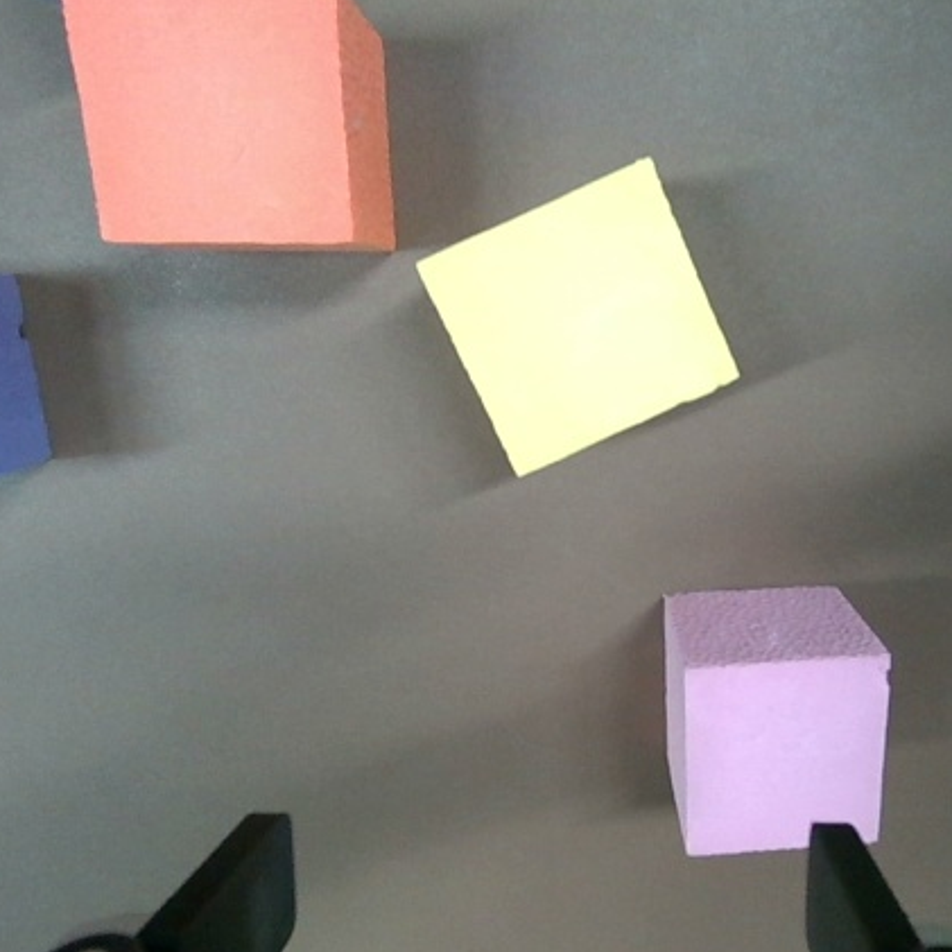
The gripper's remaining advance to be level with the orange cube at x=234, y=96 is 5.4 cm.
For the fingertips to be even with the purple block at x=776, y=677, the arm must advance 8.9 cm.
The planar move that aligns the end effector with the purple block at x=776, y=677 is 5.9 cm to the right and 1.3 cm up.
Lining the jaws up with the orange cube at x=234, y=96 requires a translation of 7.7 cm to the left and 16.1 cm up.
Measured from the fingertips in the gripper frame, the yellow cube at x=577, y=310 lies 0.3 cm to the right, 11.3 cm up and 6.7 cm forward.
